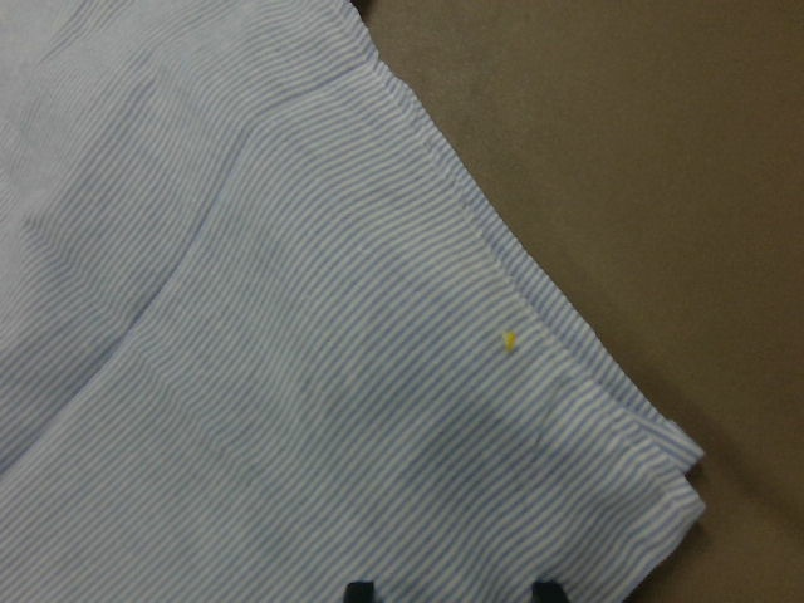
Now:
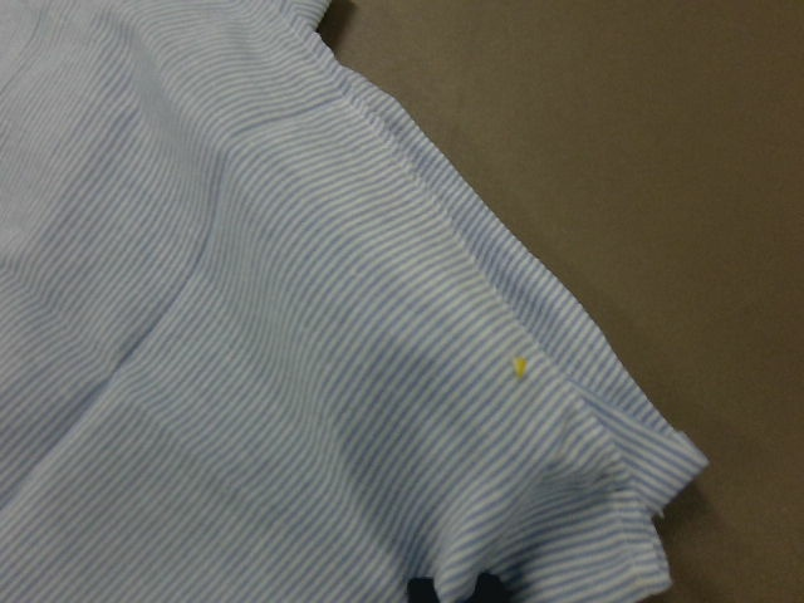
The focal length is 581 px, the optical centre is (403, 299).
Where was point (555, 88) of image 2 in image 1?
[571, 80]
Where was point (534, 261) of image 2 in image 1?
[524, 261]
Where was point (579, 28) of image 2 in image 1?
[603, 16]
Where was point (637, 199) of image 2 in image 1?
[642, 200]
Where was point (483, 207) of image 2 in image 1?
[480, 203]
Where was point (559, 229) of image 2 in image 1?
[559, 227]
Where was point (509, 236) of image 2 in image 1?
[503, 234]
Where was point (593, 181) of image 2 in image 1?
[599, 180]
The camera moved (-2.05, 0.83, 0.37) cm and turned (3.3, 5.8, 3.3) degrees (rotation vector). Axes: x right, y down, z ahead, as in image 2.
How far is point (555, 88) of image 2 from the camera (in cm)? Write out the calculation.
In image 1: (571, 80)
Lens distortion: small
With the camera's turn undone = (571, 80) rotated by (-3.3, -5.8, -3.3) degrees = (495, 115)
Disparity in x = 495 − 555 = -60 px
Pixels from centre = 495 − 403 = 92 px
Depth = (focal length × move right − pixels from centre × move ahead) ÷ disparity = (581 × (-2.05) − 92 × 0.37) ÷ (-60) = (-1191.05 − 34.04) ÷ (-60) = -1225.09 ÷ (-60) = 20.4 cm
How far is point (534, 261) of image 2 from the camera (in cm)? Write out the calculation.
In image 1: (524, 261)
Lens distortion: small
With the camera's turn undone = (524, 261) rotated by (-3.3, -5.8, -3.3) degrees = (462, 290)
Disparity in x = 462 − 534 = -72 px
Pixels from centre = 462 − 403 = 59 px
Depth = (focal length × move right − pixels from centre × move ahead) ÷ disparity = (581 × (-2.05) − 59 × 0.37) ÷ (-72) = (-1191.05 − 21.83) ÷ (-72) = -1212.88 ÷ (-72) = 16.8 cm
